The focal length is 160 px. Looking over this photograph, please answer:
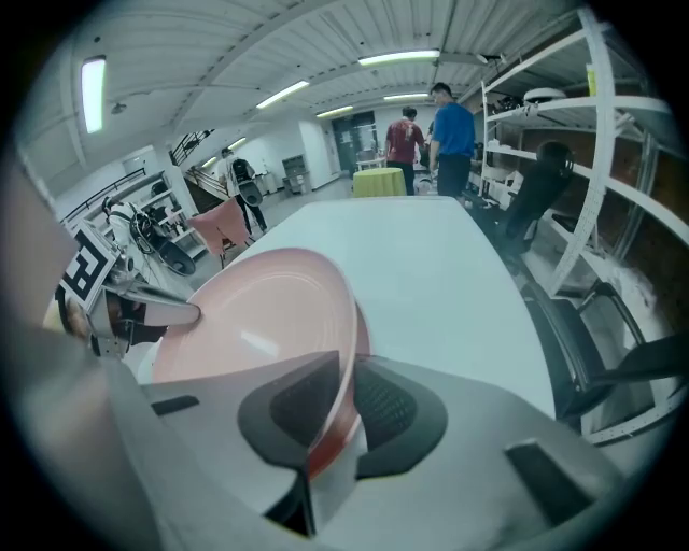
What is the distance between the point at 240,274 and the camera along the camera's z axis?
197mm

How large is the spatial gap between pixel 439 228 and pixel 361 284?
0.247 meters

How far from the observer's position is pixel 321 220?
0.504 m

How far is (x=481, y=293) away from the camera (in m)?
0.187

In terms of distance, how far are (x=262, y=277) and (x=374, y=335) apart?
16.0cm

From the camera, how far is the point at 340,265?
295 millimetres

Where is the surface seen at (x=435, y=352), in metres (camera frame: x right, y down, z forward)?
(0.095, 0.086, 0.148)

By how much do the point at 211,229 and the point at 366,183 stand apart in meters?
1.923

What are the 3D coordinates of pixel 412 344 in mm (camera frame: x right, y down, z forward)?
(74, 80, 161)

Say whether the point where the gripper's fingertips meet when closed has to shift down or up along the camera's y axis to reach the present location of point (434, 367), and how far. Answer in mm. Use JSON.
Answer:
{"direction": "down", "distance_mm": 44}

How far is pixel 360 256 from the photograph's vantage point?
0.305 meters

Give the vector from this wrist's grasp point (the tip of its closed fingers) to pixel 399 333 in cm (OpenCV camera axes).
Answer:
(7.0, 1.8, 6.8)

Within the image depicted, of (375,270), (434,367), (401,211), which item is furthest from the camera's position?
(401,211)

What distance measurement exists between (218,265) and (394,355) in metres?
2.959

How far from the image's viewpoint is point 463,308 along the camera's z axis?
7.02 inches

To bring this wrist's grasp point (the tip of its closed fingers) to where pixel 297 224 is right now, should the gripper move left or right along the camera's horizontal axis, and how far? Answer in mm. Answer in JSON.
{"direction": "left", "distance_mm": 150}

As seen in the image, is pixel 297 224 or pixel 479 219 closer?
pixel 297 224

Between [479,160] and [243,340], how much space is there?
4364 millimetres

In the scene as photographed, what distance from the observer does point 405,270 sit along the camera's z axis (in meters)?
0.253

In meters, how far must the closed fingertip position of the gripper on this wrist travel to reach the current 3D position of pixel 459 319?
0.159

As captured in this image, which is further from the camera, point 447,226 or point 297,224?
point 297,224

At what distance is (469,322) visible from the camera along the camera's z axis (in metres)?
0.162

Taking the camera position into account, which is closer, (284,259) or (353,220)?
(284,259)

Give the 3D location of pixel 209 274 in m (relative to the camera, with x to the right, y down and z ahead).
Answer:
(-2.079, 0.052, 2.057)

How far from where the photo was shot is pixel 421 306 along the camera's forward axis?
7.74 inches

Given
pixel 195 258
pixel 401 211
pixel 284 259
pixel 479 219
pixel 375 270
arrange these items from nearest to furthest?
pixel 284 259, pixel 375 270, pixel 401 211, pixel 479 219, pixel 195 258

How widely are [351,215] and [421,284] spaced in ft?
1.102
